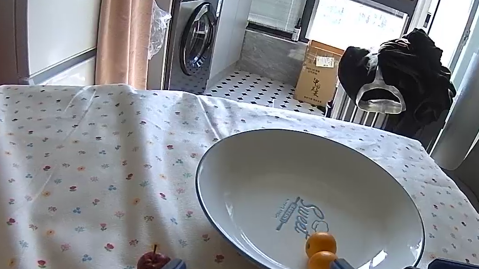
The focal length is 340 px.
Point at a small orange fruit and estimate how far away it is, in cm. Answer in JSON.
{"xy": [320, 241], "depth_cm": 25.2}
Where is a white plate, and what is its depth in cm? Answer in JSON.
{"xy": [269, 188], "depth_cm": 32.6}
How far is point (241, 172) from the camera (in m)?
0.32
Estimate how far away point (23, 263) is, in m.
0.19
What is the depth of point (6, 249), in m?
0.20
